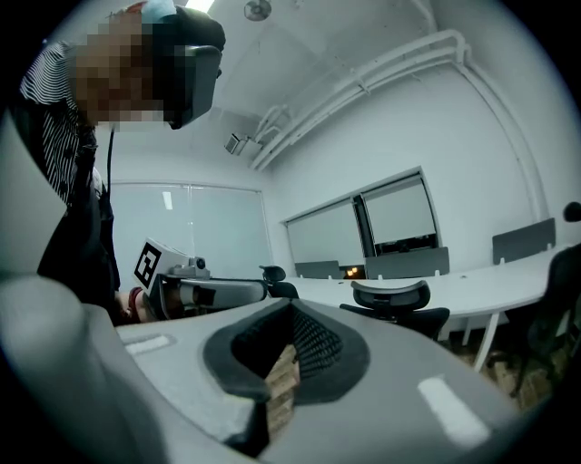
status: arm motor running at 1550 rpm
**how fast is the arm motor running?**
it's running at 1550 rpm.

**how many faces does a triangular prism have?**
a triangular prism has five faces.

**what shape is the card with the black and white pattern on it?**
it's roughly square.

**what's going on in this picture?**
it's a wide fisheye view of a white office with desks and chairs, with a gripper in the foreground and a person wearing a headset on the left.

**What's the distance from my viewpoint to the similar black office chair @ (396, 306)?**
38 cm

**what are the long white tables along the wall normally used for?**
they're desks, normally used for working at.

